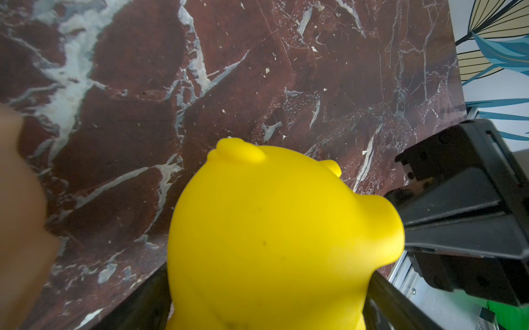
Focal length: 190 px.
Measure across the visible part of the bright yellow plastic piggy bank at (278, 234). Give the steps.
Physical span ≈ 9.7 cm
Edges: (169, 233), (404, 236)
Span in pixels = √((404 − 169)² + (236 − 233)²) = 235 px
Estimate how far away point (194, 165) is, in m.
0.145
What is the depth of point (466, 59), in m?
0.425
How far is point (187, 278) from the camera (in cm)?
6.8
